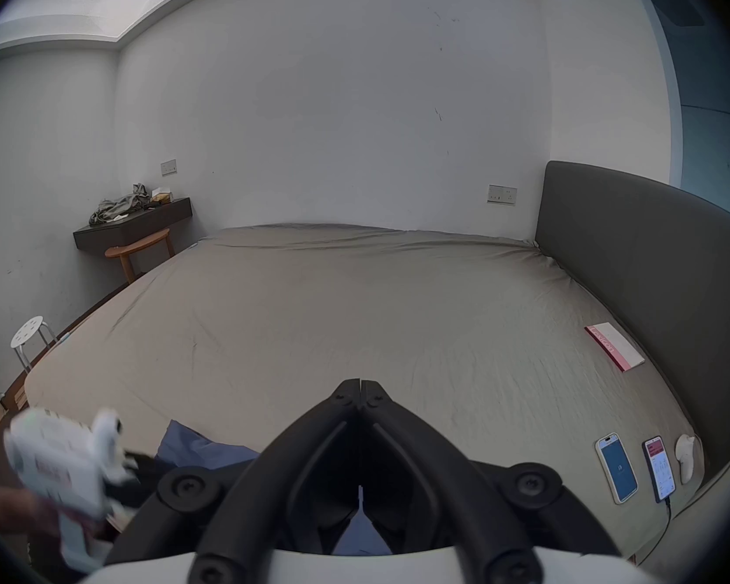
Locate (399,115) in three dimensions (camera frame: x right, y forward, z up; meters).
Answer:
(0.186, 1.057, 0.897)

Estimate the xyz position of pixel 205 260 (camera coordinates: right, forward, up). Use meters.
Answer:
(-0.744, 1.005, 0.140)

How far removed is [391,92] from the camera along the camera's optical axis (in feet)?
3.272

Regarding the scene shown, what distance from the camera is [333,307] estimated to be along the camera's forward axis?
0.705m

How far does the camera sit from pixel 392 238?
1226mm

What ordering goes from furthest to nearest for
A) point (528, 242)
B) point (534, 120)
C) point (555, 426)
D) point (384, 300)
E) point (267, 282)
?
point (528, 242), point (534, 120), point (267, 282), point (384, 300), point (555, 426)

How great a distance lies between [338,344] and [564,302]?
2.631ft

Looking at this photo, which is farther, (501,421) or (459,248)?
(459,248)

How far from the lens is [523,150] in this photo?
3.411ft

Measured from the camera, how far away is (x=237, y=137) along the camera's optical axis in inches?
46.06

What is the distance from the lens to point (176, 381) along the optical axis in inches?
16.88

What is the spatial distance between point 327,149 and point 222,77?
883 mm

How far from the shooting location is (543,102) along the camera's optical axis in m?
0.869

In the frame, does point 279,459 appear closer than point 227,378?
Yes

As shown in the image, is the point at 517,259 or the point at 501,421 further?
the point at 517,259

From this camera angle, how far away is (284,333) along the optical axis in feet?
1.966

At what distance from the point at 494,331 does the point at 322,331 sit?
451mm

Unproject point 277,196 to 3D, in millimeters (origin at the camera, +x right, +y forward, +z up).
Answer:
(-518, 1343, 564)

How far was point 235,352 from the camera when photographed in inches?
20.88

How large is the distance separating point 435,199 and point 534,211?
2.033ft

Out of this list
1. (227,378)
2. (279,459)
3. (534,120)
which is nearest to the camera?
(279,459)

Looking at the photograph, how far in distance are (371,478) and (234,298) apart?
2.544 ft

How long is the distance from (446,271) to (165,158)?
1.995 meters
